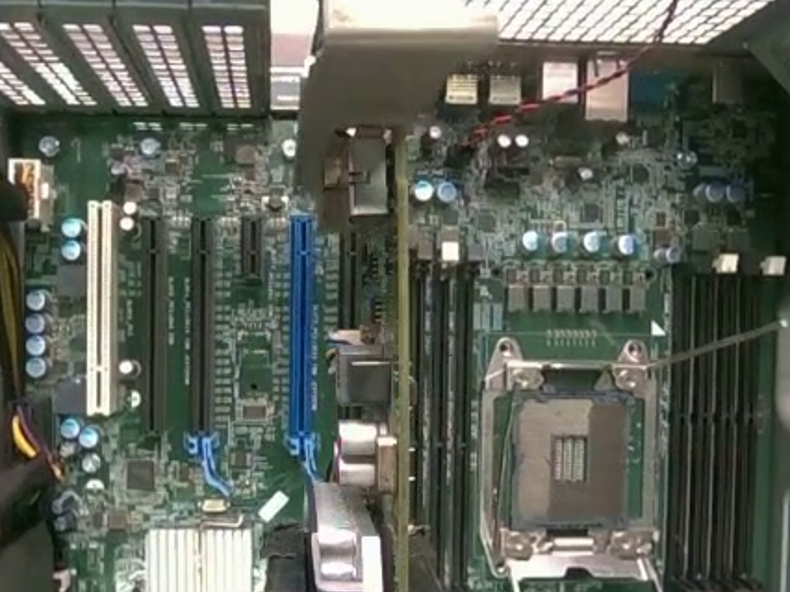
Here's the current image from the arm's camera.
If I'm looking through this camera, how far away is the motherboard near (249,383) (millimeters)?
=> 306
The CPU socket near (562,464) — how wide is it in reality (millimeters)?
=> 78
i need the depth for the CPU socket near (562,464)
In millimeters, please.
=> 311
